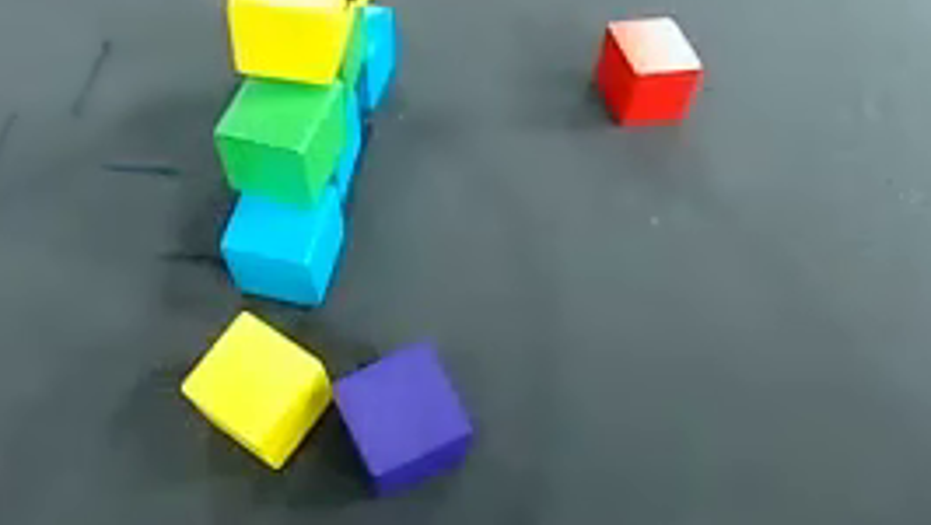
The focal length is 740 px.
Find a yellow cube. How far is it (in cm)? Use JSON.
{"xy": [260, 390], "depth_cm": 20.3}
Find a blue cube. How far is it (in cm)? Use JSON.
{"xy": [285, 250], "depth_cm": 22.3}
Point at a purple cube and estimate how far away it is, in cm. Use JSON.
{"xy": [407, 425], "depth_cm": 19.8}
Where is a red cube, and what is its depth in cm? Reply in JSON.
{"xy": [649, 68], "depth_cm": 25.5}
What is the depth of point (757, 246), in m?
0.26
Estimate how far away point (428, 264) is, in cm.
25.4
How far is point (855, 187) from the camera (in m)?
0.27
